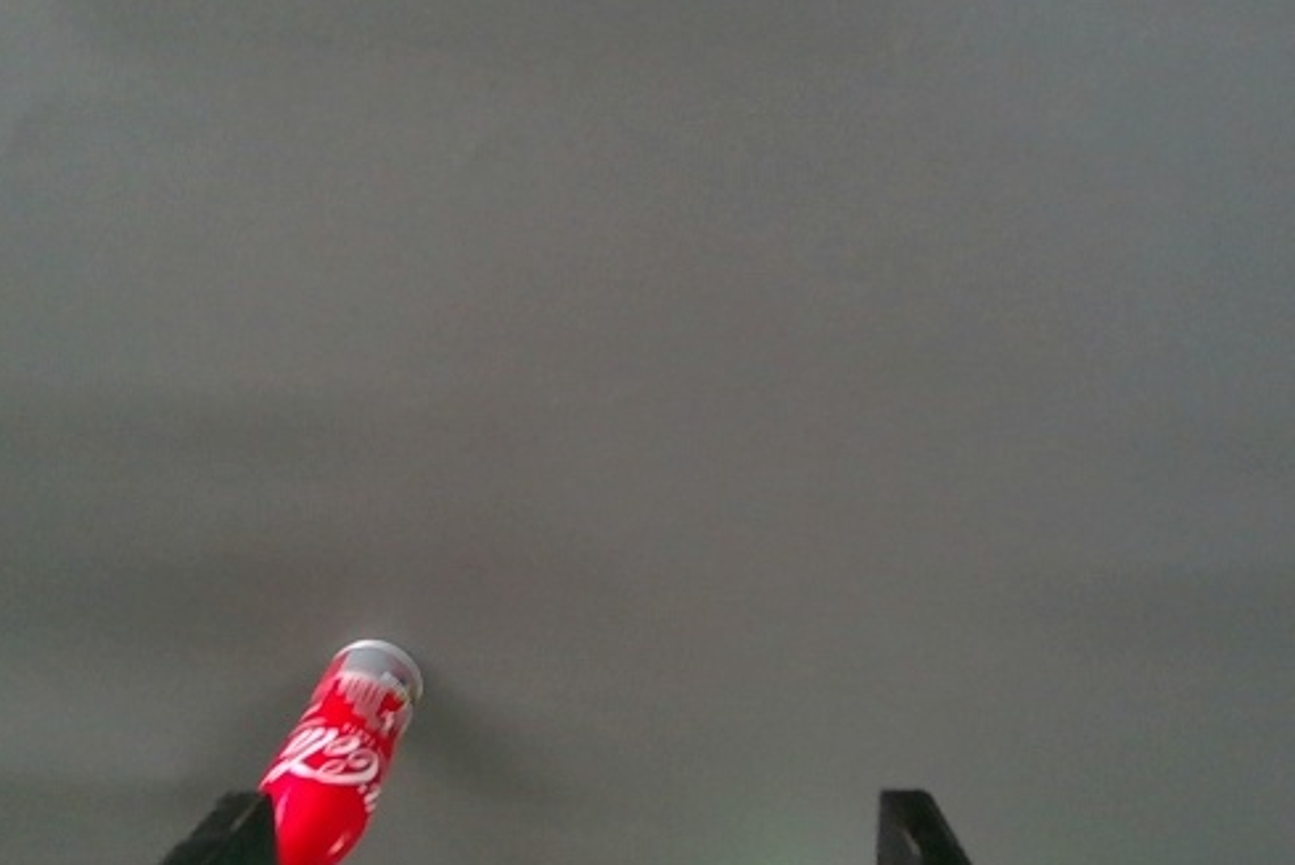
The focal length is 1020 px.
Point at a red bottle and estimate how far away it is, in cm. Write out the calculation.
Pixel: (321, 781)
Endpoints: (270, 766), (365, 822)
Size in the image = √((365 − 270)² + (822 − 766)²) = 110 px
Actual size ≈ 5.1 cm
Depth = focal length × actual size / size in the image = 1020 × 5.1 / 110 = 47.3 cm
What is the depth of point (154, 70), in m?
0.457
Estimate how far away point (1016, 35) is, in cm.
44.6
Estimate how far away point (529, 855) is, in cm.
61.0
